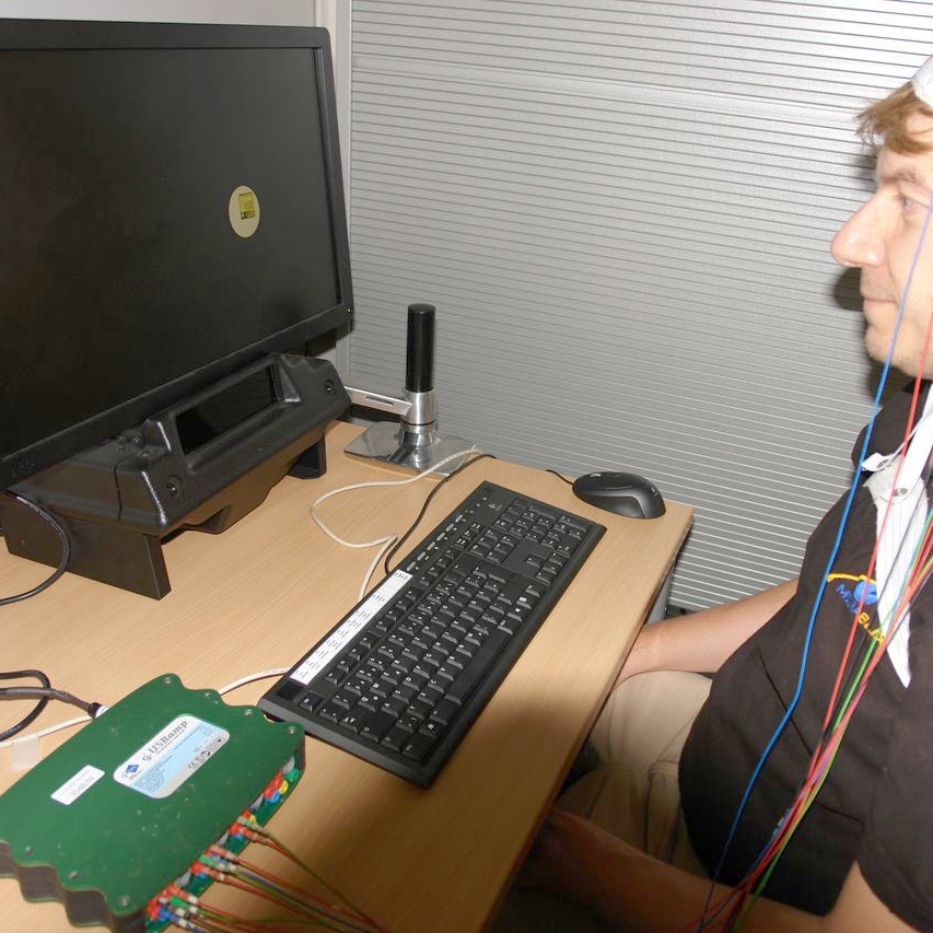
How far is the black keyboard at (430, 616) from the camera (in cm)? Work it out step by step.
Opposite edges: (519, 492), (341, 750)
True size ≈ 30.5 cm
Apparent size = √((519 - 341)² + (750 - 492)²) = 313 px
Focal length ≈ 910 px
Distance = focal length · true size / apparent size = 910 · 30.5 / 313 = 88.7 cm
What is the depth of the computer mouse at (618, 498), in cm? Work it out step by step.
Opposite edges: (572, 484), (665, 502)
True size ≈ 12.6 cm
Apparent size = √((665 - 572)² + (502 - 484)²) = 95 px
Distance = focal length · true size / apparent size = 910 · 12.6 / 95 = 120.7 cm
